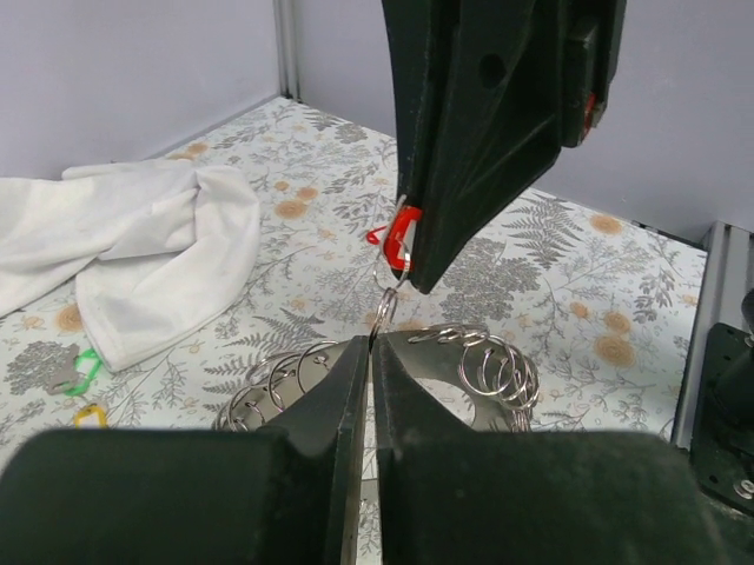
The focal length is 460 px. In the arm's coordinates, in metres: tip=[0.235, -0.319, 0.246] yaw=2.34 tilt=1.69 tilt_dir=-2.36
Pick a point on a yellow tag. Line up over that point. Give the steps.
Yellow tag: pixel (90, 417)
Where the gripper would land: (349, 563)
Offset right in the image ≈ -0.216 m
Offset up in the image ≈ 0.100 m
Image right, in the arm's axes = (cos(yaw), sin(yaw)) = (cos(2.34), sin(2.34)) = (-0.696, 0.718)
Image up, in the arm's axes = (-sin(yaw), cos(yaw)) = (-0.718, -0.696)
Move = offset right * image right + offset up * image up = -0.216 * (-0.696, 0.718) + 0.100 * (-0.718, -0.696) = (0.079, -0.225) m
Goal = tip + move = (0.235, -0.319) + (0.079, -0.225) = (0.314, -0.544) m
Length of the move = sqrt(0.079^2 + (-0.225)^2) = 0.238 m
Lined up to begin with (within 0.02 m)? 0.238 >= 0.02, so no
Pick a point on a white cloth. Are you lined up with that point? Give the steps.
White cloth: pixel (156, 236)
Where the gripper would land: (349, 563)
Offset right in the image ≈ -0.218 m
Offset up in the image ≈ 0.290 m
Image right, in the arm's axes = (cos(yaw), sin(yaw)) = (cos(2.34), sin(2.34)) = (-0.696, 0.718)
Image up, in the arm's axes = (-sin(yaw), cos(yaw)) = (-0.718, -0.696)
Move = offset right * image right + offset up * image up = -0.218 * (-0.696, 0.718) + 0.290 * (-0.718, -0.696) = (-0.056, -0.358) m
Goal = tip + move = (0.235, -0.319) + (-0.056, -0.358) = (0.179, -0.677) m
Length of the move = sqrt((-0.056)^2 + (-0.358)^2) = 0.362 m
Lined up (within 0.02 m)? 0.362 >= 0.02, so no
